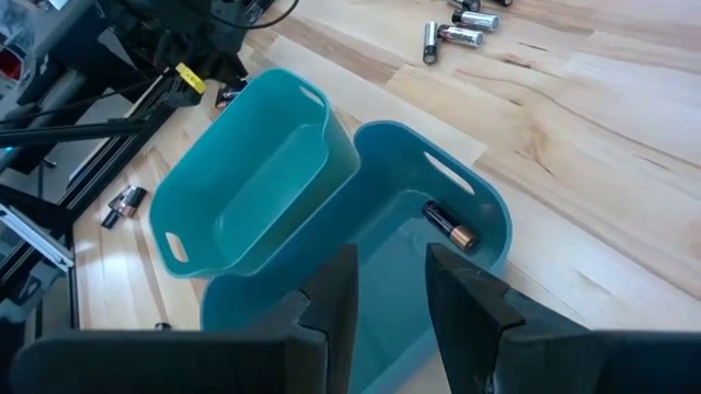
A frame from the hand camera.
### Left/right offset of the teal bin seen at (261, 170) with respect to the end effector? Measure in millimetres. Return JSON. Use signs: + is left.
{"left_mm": 120}

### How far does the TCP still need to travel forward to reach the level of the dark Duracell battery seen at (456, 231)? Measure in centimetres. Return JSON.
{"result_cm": 14.1}

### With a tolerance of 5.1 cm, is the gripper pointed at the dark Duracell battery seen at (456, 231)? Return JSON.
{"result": false}

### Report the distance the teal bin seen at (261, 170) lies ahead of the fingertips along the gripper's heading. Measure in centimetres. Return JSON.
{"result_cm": 31.1}

